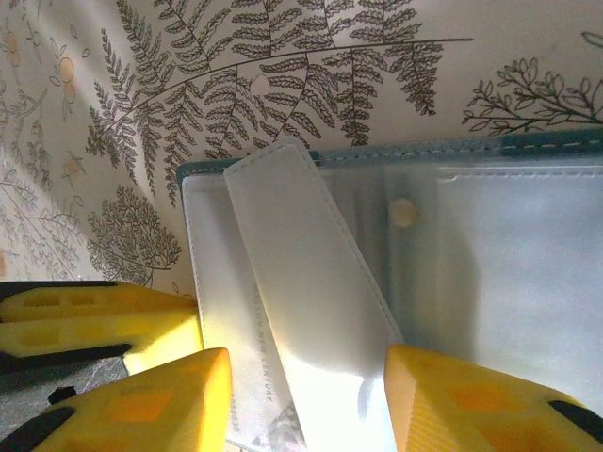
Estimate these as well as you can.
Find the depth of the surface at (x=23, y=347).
It's about 0.10 meters away.
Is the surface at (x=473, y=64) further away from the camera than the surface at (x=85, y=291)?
nope
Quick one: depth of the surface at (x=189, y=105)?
It's 0.13 meters away.
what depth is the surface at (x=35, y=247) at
It's about 0.23 meters away.
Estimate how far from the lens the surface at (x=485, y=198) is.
The surface at (x=485, y=198) sits about 0.08 meters away.
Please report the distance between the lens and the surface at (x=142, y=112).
Around 0.14 meters.
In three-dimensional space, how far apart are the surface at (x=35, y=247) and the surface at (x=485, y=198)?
Straight line: 0.26 meters.
